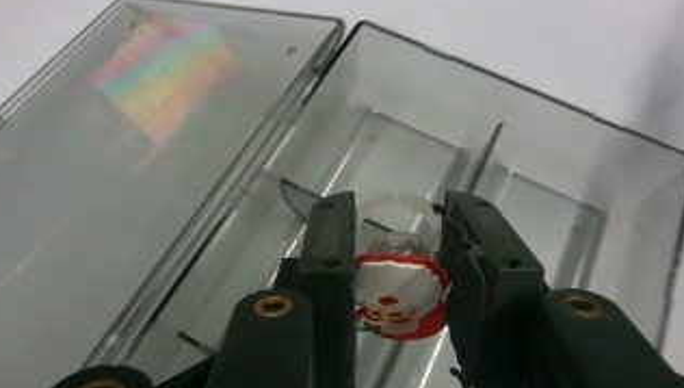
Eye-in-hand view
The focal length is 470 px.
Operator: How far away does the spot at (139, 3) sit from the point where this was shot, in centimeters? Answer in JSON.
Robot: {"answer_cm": 23.1}
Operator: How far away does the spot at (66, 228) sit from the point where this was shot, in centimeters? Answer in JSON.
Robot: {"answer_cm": 17.6}
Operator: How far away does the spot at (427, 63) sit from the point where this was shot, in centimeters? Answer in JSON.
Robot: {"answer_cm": 16.9}
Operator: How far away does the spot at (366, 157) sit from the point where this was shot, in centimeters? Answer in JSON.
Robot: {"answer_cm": 19.4}
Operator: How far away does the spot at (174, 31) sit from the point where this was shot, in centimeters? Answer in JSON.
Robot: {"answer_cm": 22.3}
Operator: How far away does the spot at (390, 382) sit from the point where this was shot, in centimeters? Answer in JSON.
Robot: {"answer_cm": 15.2}
